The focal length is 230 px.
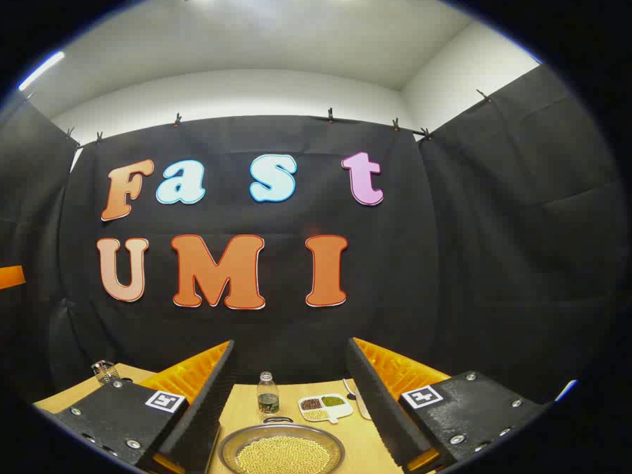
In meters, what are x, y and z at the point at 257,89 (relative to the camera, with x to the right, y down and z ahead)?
(-0.476, -1.539, 1.602)

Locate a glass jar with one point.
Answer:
[104, 371]

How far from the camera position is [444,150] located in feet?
3.168

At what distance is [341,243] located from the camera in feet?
2.826

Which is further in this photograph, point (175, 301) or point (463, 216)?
point (463, 216)

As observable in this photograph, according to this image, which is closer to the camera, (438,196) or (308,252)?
(308,252)

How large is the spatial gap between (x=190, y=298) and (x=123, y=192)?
1.955ft

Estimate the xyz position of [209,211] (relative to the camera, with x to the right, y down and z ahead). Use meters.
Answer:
(-0.390, -0.109, 0.769)

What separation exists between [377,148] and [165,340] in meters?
1.341

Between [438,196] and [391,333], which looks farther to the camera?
[438,196]

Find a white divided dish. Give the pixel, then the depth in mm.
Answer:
(323, 407), 495 mm

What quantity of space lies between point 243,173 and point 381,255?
66.2cm

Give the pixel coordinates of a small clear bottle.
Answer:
(267, 395)

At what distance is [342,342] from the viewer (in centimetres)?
79.6

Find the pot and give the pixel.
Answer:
[282, 457]

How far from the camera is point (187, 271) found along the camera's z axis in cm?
71.0

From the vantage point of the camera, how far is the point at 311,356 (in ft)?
2.487

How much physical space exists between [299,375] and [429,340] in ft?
1.960

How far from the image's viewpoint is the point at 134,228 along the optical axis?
2.200 ft

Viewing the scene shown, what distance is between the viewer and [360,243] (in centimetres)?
88.1

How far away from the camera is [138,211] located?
686 mm
